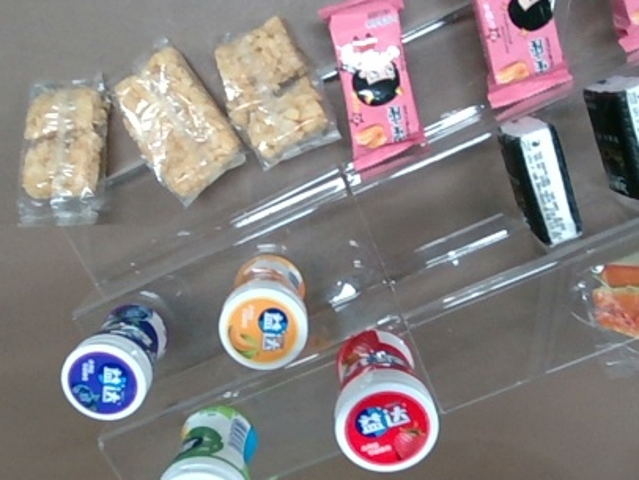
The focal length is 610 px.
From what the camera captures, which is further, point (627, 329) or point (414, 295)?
point (414, 295)

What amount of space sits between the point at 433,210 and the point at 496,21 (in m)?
0.16

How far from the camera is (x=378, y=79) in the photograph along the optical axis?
438 millimetres

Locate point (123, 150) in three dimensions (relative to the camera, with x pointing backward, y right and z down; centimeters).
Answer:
(-51.0, -16.5, -7.5)

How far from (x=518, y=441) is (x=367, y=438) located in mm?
322

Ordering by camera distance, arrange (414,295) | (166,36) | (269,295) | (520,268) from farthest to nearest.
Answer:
(414,295) > (166,36) > (520,268) > (269,295)

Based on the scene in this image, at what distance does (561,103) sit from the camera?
43.2cm

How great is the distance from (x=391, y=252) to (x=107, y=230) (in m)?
0.25

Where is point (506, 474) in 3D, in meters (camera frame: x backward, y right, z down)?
(-0.588, 0.183, 0.231)

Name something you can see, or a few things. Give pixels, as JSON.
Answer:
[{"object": "clear rack", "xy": [444, 362]}]

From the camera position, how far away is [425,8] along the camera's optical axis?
49.1cm

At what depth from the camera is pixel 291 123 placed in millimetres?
452

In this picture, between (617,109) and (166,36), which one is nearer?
(617,109)

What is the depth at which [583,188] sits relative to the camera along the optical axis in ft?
1.56

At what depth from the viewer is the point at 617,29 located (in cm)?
45.9

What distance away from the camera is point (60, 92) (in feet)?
1.60

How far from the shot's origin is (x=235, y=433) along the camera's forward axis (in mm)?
380

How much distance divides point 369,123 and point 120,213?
9.06 inches
